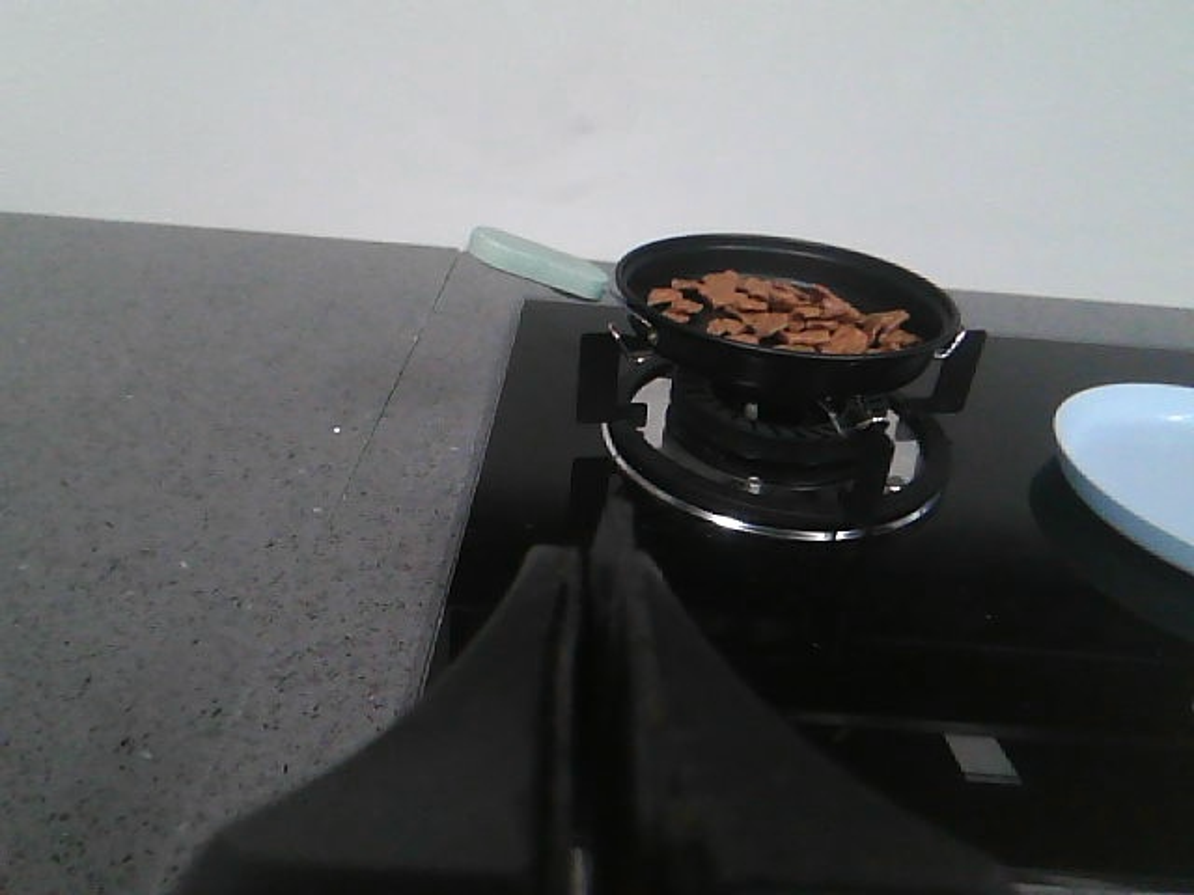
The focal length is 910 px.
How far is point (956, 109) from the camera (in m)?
0.66
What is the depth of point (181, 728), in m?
0.30
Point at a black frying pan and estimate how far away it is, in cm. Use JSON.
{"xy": [872, 284], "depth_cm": 49.7}
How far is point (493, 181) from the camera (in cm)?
69.6
